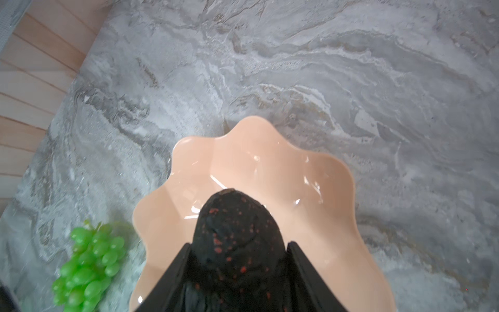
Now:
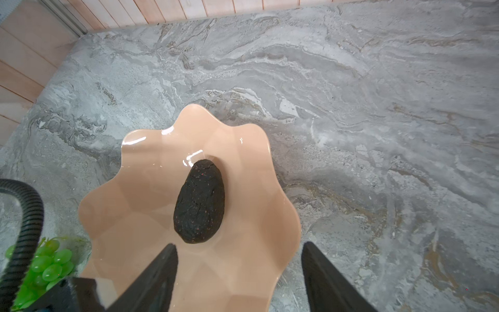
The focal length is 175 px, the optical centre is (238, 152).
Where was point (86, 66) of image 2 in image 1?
[125, 37]
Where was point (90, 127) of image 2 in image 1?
[133, 110]
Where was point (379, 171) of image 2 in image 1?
[488, 231]
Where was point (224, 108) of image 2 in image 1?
[281, 111]
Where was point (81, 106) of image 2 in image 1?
[122, 84]
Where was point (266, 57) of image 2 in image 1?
[341, 47]
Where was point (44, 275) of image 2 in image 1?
[104, 260]
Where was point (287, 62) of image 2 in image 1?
[371, 58]
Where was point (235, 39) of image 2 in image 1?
[301, 17]
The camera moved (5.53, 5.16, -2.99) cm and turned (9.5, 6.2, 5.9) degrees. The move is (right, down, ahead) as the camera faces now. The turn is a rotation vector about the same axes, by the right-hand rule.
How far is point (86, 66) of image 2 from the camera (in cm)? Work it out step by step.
Match in image 1: (125, 37)
Lens distortion: small, but non-square pixels can throw off triangulation
Depth ≈ 47.8 cm
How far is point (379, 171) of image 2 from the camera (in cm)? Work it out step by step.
Match in image 1: (488, 231)
Lens distortion: small, but non-square pixels can throw off triangulation
Depth ≈ 20.3 cm
